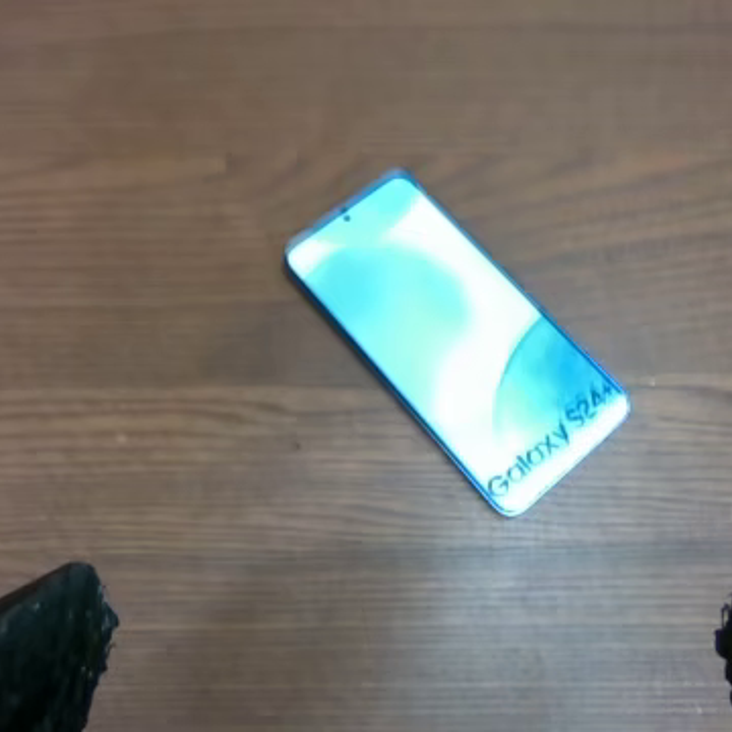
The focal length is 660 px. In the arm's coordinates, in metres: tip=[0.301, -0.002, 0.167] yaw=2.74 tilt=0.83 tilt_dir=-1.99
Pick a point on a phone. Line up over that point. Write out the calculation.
Phone: at (519, 405)
Going straight down, the gripper lands at: (414, 614)
Gap right in the image: about 0.043 m
Gap up in the image: about 0.082 m
Image right, in the arm's axes = (cos(yaw), sin(yaw)) = (cos(2.74), sin(2.74)) = (-0.920, 0.391)
Image up, in the arm's axes = (-sin(yaw), cos(yaw)) = (-0.391, -0.920)
Move = gap right * image right + gap up * image up = 0.043 * (-0.920, 0.391) + 0.082 * (-0.391, -0.920) = (-0.072, -0.059) m
New position = tip + move = (0.301, -0.002) + (-0.072, -0.059) = (0.229, -0.061) m
Distance to move = sqrt((-0.072)^2 + (-0.059)^2) = 0.093 m
Lined up to begin with (within 0.02 m)? 0.093 >= 0.02, so no
